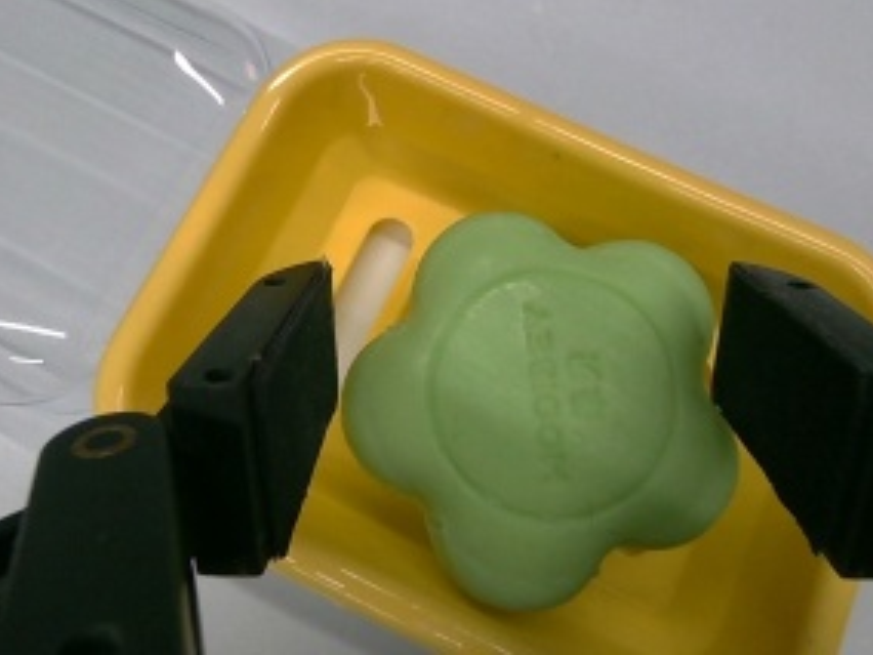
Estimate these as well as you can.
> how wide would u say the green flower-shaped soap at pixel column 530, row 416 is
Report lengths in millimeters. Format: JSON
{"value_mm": 57}
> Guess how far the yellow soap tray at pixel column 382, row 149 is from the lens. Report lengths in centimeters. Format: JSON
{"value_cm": 14.4}
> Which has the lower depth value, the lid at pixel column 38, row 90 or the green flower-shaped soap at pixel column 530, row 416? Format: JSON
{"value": "green flower-shaped soap"}
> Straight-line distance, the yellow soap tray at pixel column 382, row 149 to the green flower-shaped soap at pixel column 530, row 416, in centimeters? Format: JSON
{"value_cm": 7.1}
